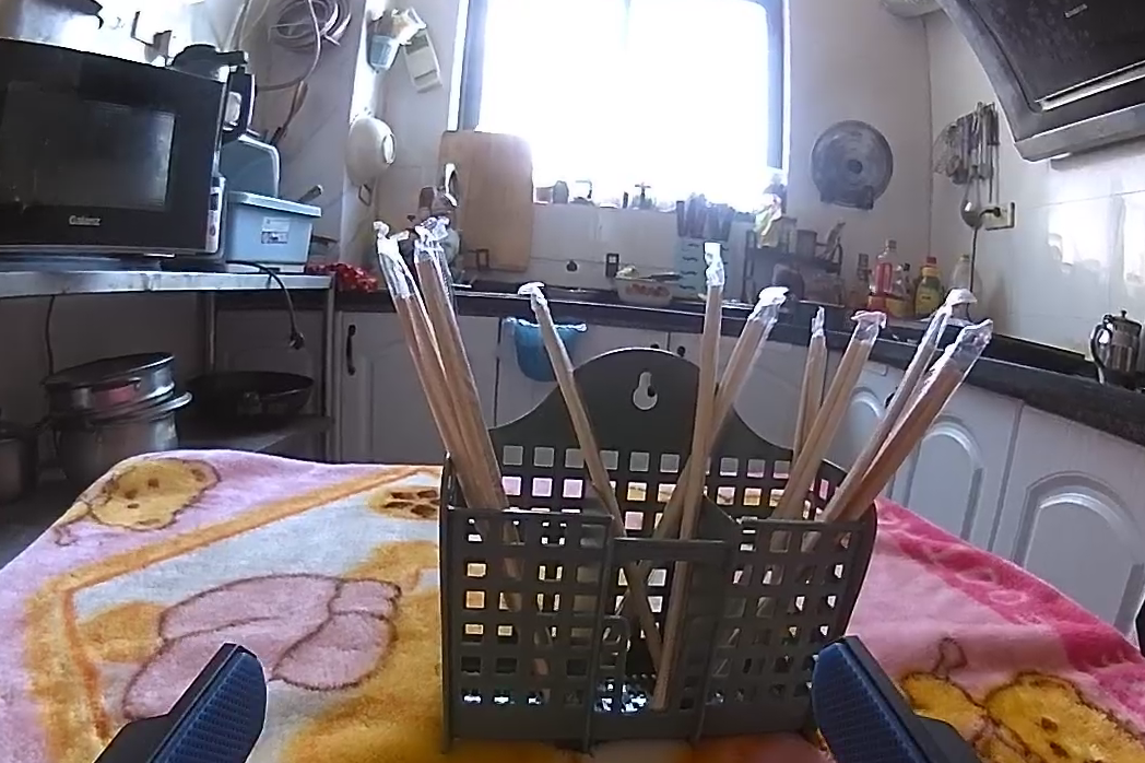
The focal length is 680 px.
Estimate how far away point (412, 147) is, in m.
2.026
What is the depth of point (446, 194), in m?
1.721
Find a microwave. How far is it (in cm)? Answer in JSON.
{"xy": [4, 147], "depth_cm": 52.9}
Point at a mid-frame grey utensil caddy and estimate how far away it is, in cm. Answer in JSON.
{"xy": [544, 650], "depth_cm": 26.1}
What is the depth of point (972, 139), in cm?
156.3
